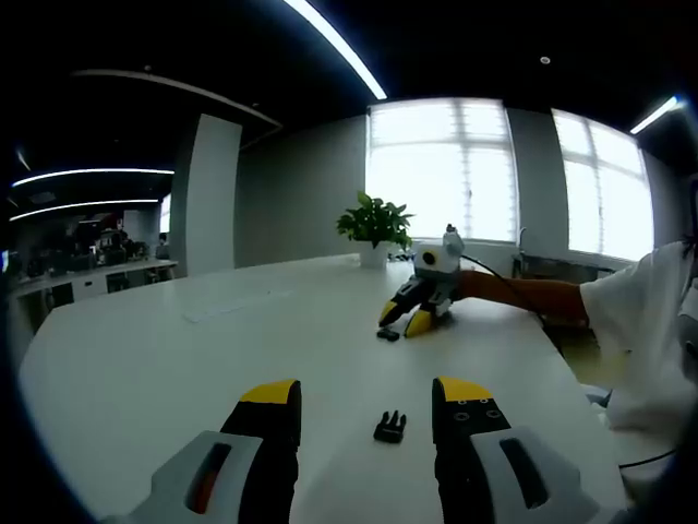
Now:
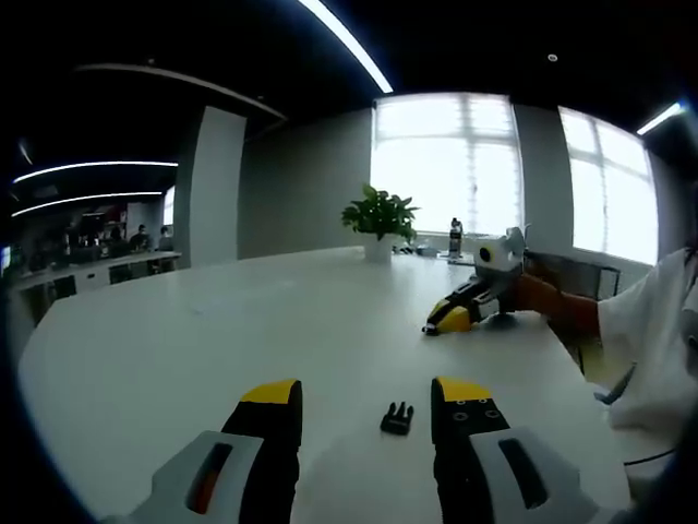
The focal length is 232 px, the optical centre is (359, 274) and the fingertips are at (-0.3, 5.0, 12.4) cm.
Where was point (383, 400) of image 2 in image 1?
[377, 409]
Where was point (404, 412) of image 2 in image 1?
[397, 420]
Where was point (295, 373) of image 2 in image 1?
[293, 374]
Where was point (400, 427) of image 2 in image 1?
[393, 435]
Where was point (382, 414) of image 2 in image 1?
[375, 423]
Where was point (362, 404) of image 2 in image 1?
[357, 412]
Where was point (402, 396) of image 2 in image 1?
[396, 403]
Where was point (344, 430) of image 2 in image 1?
[339, 437]
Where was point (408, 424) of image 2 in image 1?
[401, 432]
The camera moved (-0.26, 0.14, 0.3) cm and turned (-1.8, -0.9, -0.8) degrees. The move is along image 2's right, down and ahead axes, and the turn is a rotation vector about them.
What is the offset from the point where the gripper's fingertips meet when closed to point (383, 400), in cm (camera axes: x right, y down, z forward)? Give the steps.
In image 1: (377, 409)
Lens distortion: too large to triangulate
Depth by eye ≈ 17.0 cm
Right of the camera ≈ 2.0 cm
Down from the camera ≈ 10.3 cm
From the fingertips = (right, down, depth) - fingertips = (2.0, 10.3, 17.0) - (-0.3, 5.0, 12.4) = (2.3, 5.3, 4.6) cm
Between the fingers? no
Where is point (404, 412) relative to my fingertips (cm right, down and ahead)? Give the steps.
In image 1: (397, 420)
Lens distortion: too large to triangulate
Depth by eye ≈ 14.6 cm
Right of the camera ≈ 3.3 cm
Down from the camera ≈ 10.0 cm
From the fingertips = (right, down, depth) - fingertips = (3.3, 10.0, 14.6) - (-0.3, 5.0, 12.4) = (3.6, 5.0, 2.2) cm
Between the fingers? no
